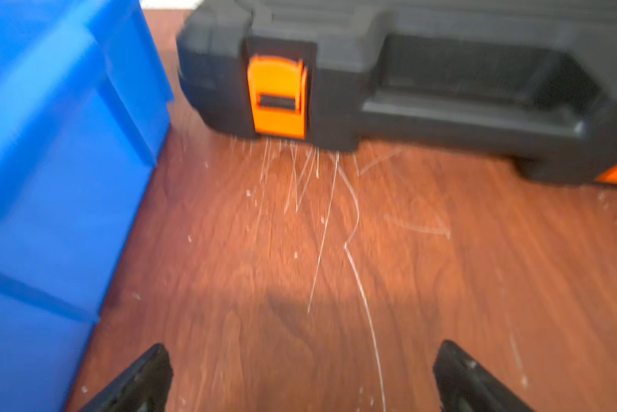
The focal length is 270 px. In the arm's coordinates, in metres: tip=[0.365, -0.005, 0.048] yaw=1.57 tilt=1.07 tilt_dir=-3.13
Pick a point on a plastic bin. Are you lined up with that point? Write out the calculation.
Plastic bin: pixel (45, 156)
Spot straight below the gripper: (301, 368)
Gap right in the image ≈ -0.083 m
Gap up in the image ≈ 0.052 m
Image right, in the arm's axes = (cos(yaw), sin(yaw)) = (cos(1.57), sin(1.57)) = (0.001, 1.000)
Image up, in the arm's axes = (-sin(yaw), cos(yaw)) = (-1.000, 0.001)
Move = gap right × image right + gap up × image up = -0.083 × (0.001, 1.000) + 0.052 × (-1.000, 0.001) = (-0.052, -0.083) m
Goal = tip + move = (0.365, -0.005) + (-0.052, -0.083) = (0.313, -0.088) m
Distance to move = √((-0.052)² + (-0.083)²) = 0.098 m
Lined up (within 0.02 m)? 0.098 ≥ 0.02, so no
